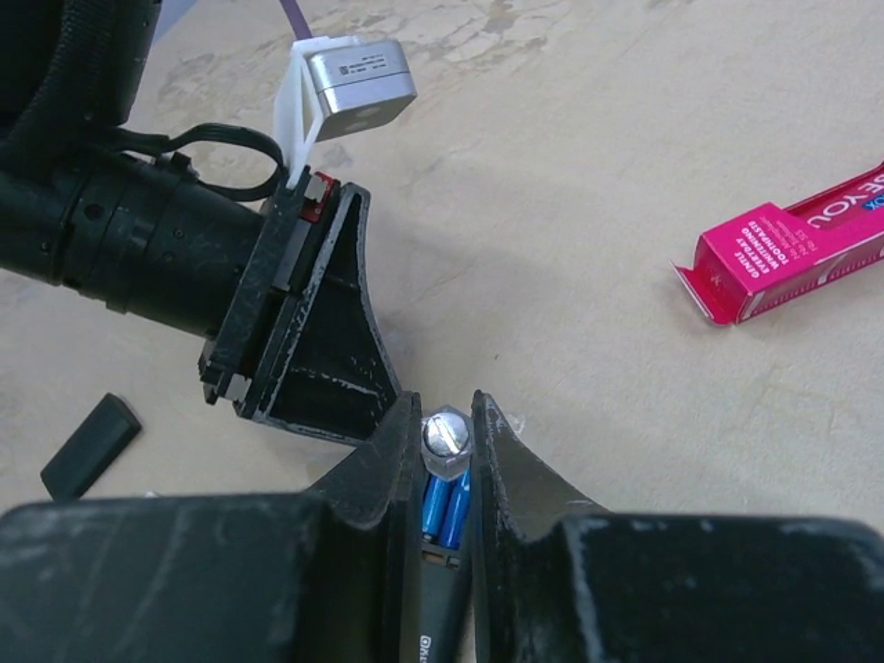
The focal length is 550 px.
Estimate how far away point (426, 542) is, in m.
0.234
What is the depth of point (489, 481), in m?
0.087
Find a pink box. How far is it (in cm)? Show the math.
Location: (771, 254)
Edge pixels: (773, 203), (811, 289)
Size in the image = sqrt((811 - 773)^2 + (289 - 203)^2) = 94 px
Real size ≈ 4.2 cm
Depth = focal length * real size / size in the image = 550 * 4.2 / 94 = 24.6 cm
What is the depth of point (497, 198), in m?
0.334
